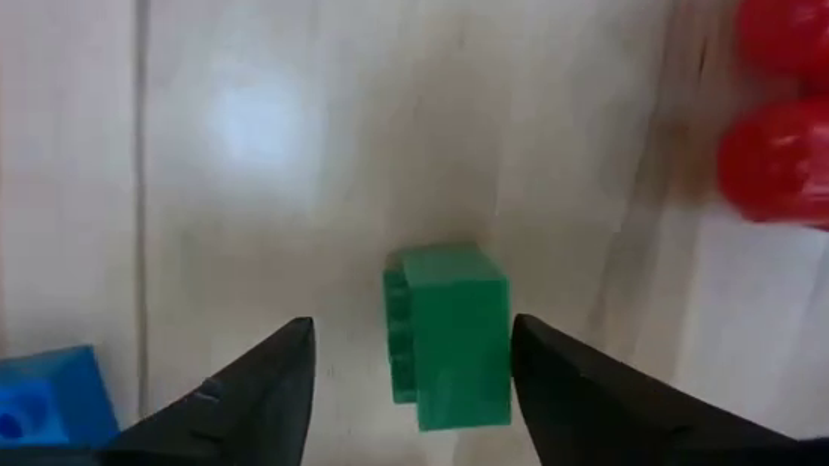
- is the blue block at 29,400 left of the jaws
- yes
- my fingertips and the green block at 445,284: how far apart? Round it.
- approximately 0.02 metres
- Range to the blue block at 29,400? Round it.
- approximately 0.11 metres
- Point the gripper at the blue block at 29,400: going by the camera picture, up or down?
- down
